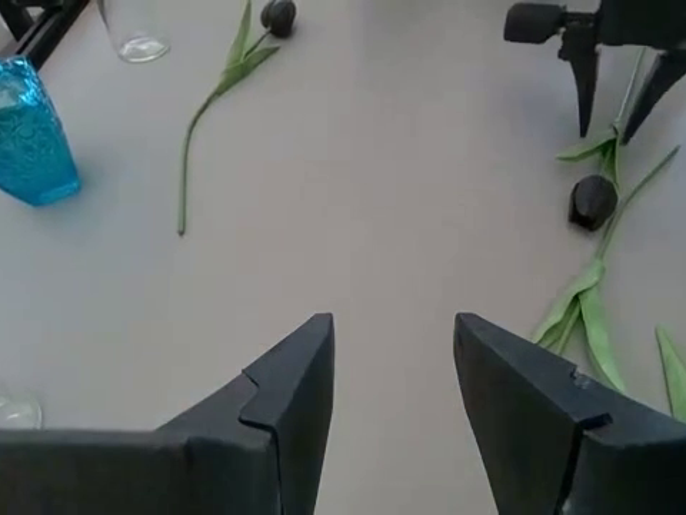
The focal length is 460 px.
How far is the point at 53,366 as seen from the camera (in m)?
0.305

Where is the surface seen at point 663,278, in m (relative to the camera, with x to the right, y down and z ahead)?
(0.238, 0.015, 0.334)

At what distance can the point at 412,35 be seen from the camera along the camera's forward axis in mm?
526

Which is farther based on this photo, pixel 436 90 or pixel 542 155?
pixel 436 90

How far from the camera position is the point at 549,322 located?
12.22 inches

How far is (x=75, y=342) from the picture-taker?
1.034ft

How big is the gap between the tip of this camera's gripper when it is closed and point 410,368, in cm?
19.9

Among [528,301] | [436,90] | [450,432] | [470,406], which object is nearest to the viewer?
[470,406]

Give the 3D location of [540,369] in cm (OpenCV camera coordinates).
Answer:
(3.2, 1.8, 7.4)

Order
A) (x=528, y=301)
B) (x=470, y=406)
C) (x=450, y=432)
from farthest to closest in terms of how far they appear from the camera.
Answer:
(x=528, y=301) → (x=450, y=432) → (x=470, y=406)

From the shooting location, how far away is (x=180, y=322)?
32.2 centimetres

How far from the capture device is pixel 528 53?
1.649 feet

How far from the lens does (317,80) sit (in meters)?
0.481

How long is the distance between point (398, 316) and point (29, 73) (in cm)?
31.9

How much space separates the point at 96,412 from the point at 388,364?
18.4cm

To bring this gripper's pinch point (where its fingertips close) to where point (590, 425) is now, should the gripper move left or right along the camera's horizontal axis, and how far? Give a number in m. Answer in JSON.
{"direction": "right", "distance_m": 0.019}

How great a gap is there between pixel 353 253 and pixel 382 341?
0.245ft

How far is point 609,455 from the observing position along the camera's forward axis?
5.1 cm

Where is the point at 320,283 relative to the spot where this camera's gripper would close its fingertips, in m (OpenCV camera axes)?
(-0.029, -0.001, 0.228)

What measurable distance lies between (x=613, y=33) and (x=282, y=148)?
26.8cm

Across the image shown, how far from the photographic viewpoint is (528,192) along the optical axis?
385mm

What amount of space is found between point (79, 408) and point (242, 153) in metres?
0.240

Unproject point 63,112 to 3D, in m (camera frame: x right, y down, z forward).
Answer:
(-0.275, -0.143, 0.460)

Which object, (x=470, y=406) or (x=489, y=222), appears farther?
(x=489, y=222)

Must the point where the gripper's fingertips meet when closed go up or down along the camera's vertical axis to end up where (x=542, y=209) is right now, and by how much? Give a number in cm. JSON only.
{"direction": "up", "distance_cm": 5.9}

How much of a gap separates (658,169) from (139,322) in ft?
1.455
